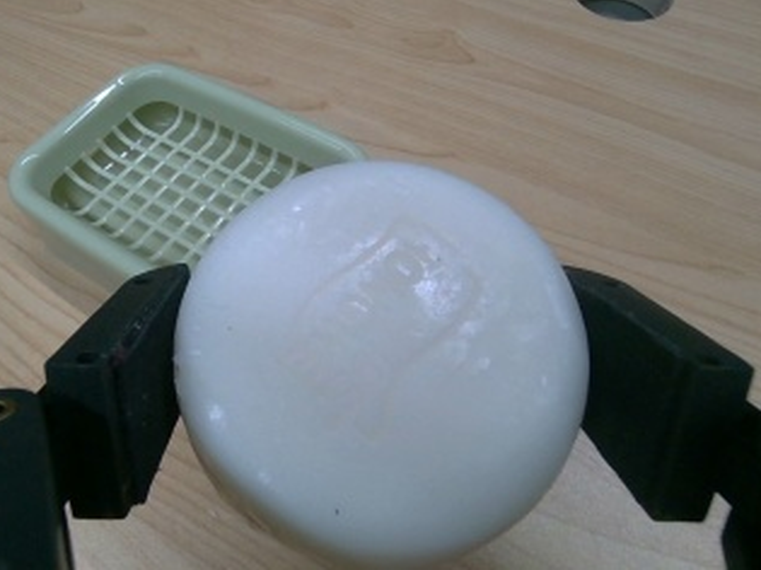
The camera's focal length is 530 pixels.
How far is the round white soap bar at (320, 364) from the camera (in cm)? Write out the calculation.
Actual size ≈ 5.9 cm
Endpoints: (177, 364), (585, 364)
Apparent size = 585 - 177 = 408 px
Depth = focal length * actual size / apparent size = 530 * 5.9 / 408 = 7.7 cm
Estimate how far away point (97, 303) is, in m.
0.198
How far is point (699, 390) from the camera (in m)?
0.065
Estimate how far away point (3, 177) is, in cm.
23.4
